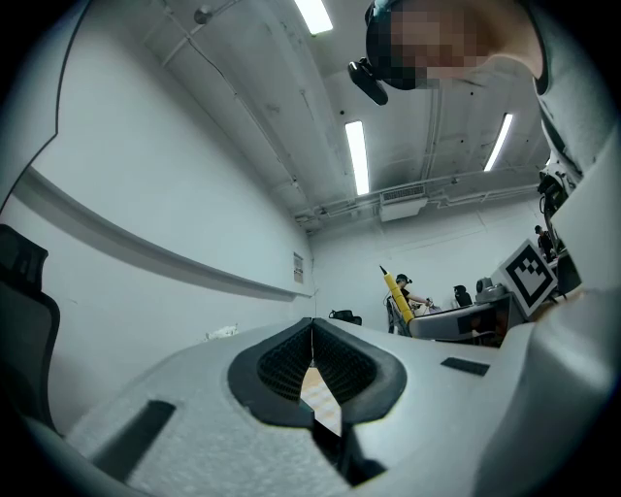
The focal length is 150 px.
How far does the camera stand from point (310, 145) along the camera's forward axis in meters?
1.941

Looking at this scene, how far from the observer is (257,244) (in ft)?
5.754

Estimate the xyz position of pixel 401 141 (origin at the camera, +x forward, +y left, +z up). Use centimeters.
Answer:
(188.0, -151.2, 173.5)

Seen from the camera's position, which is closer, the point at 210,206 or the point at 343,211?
the point at 210,206

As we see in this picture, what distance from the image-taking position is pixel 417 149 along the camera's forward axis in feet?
6.413

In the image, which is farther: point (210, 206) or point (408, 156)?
point (408, 156)

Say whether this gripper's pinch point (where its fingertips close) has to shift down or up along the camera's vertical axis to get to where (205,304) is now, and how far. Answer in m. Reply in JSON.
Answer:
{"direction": "down", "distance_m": 0.459}

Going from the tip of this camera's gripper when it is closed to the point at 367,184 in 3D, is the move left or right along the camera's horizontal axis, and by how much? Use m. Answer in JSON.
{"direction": "right", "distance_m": 0.866}

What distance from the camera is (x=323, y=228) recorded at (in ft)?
11.783

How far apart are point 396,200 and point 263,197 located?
2380 mm

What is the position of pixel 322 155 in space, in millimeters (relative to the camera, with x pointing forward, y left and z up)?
(2107, -204, 1435)

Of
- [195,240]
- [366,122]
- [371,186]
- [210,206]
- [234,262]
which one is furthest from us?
[371,186]

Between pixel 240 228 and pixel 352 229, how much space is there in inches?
99.86

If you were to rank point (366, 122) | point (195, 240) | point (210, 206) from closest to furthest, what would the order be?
point (195, 240) → point (210, 206) → point (366, 122)

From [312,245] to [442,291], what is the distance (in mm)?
2991

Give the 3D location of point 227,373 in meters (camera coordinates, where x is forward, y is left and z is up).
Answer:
(0.051, 0.039, -0.060)

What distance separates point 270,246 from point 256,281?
22.94 inches

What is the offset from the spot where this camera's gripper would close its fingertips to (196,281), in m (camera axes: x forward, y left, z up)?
(0.943, 0.977, -0.256)

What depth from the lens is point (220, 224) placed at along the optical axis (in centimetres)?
127.2

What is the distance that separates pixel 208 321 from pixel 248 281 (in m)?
0.589

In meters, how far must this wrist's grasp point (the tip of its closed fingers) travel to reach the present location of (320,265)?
3.204

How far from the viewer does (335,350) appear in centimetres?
8.0

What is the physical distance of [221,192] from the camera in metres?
1.335

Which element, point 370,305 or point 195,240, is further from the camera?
point 370,305

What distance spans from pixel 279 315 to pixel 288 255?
38.46 inches

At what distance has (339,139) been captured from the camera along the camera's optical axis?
186.4cm

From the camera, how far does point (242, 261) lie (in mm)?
1449
